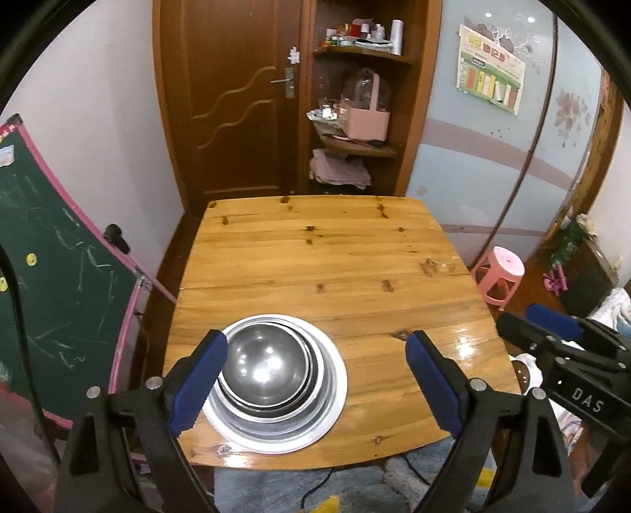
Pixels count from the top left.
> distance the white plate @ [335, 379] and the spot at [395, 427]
12.6 centimeters
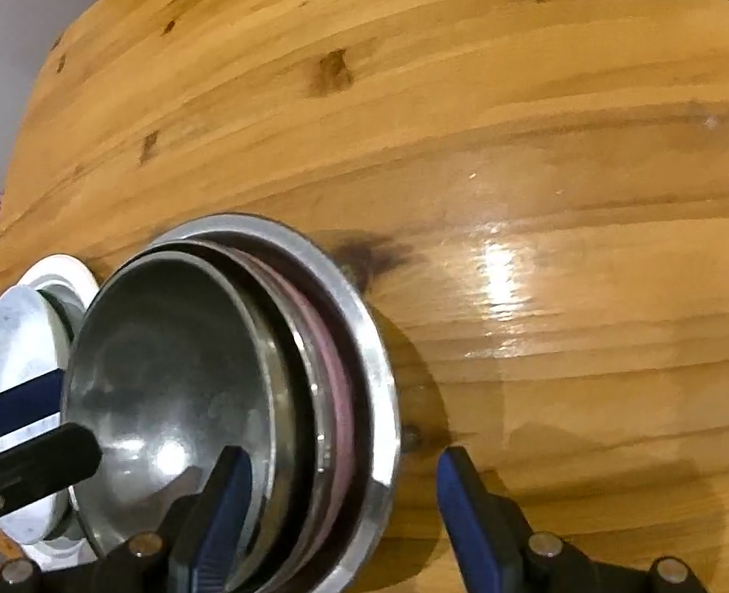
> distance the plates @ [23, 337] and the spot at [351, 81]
28.7 centimeters
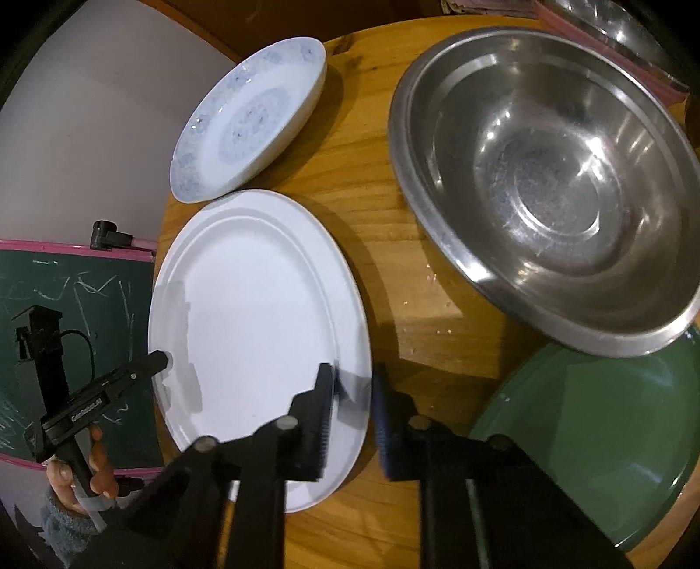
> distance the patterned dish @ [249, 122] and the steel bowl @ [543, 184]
23.2 centimeters
